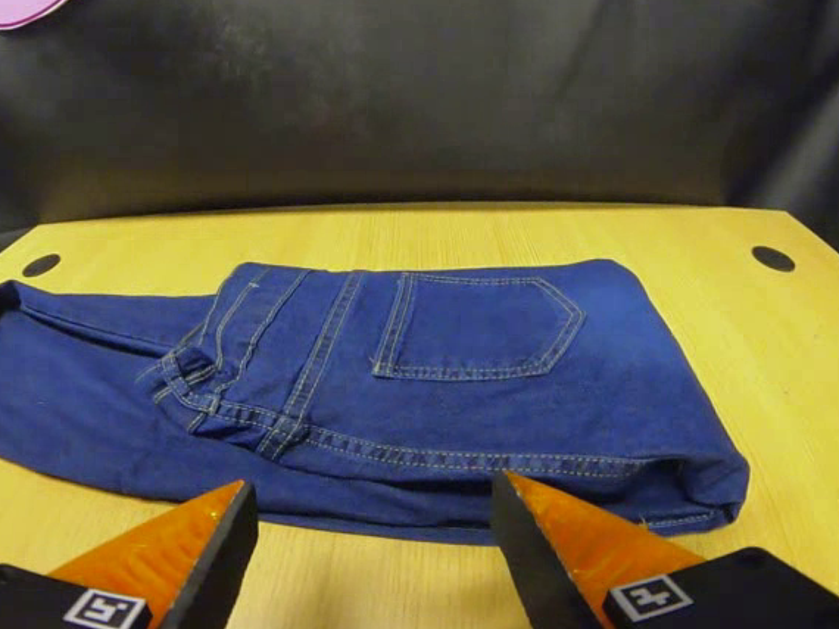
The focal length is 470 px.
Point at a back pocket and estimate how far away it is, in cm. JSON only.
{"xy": [480, 329], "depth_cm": 29.1}
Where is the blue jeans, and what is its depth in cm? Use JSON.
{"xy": [356, 388], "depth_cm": 26.1}
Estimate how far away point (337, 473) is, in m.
0.232
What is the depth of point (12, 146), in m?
0.506
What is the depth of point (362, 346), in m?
0.286
